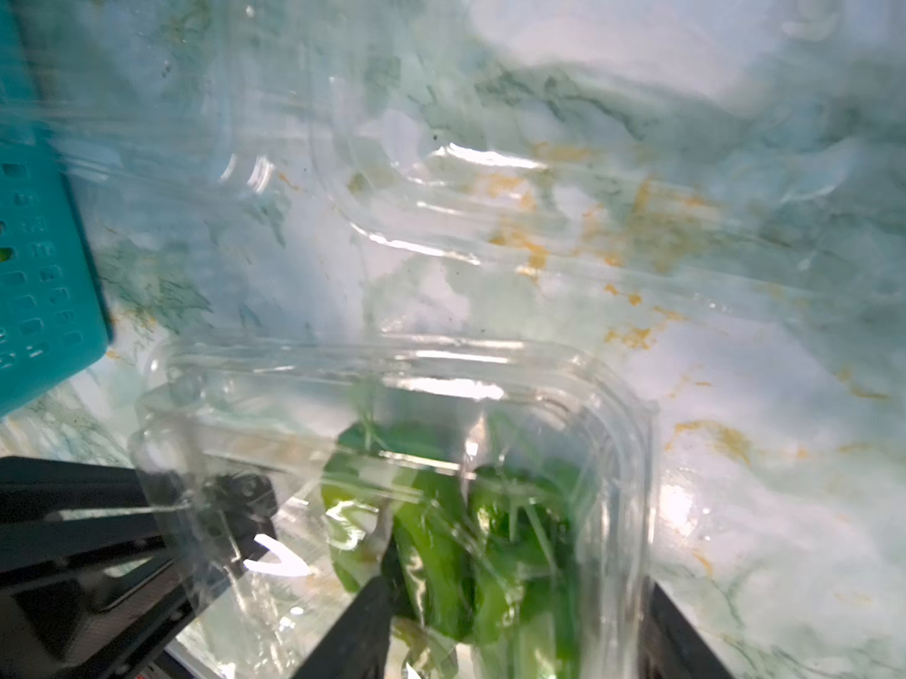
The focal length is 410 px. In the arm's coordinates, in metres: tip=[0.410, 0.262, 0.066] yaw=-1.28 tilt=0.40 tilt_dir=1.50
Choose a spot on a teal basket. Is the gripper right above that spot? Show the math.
Teal basket: pixel (15, 331)
Spot straight below the gripper: (555, 473)
Offset right in the image: about -0.234 m
Offset up in the image: about 0.033 m
Image right, in the arm's axes = (cos(yaw), sin(yaw)) = (cos(-1.28), sin(-1.28)) = (0.287, -0.958)
Image up, in the arm's axes = (-sin(yaw), cos(yaw)) = (0.958, 0.287)
Move = offset right * image right + offset up * image up = -0.234 * (0.287, -0.958) + 0.033 * (0.958, 0.287) = (-0.036, 0.234) m
New position = tip + move = (0.410, 0.262) + (-0.036, 0.234) = (0.374, 0.496) m
Distance to move = sqrt((-0.036)^2 + 0.234^2) = 0.237 m
Lined up (within 0.02 m)? 0.237 >= 0.02, so no
